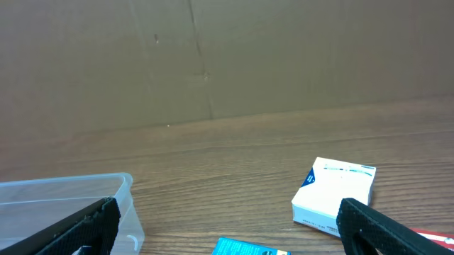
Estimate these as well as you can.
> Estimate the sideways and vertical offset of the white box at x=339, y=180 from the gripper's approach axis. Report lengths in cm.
right 15.1 cm and down 12.0 cm
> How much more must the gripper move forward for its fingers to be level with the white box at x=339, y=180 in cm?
17.6 cm
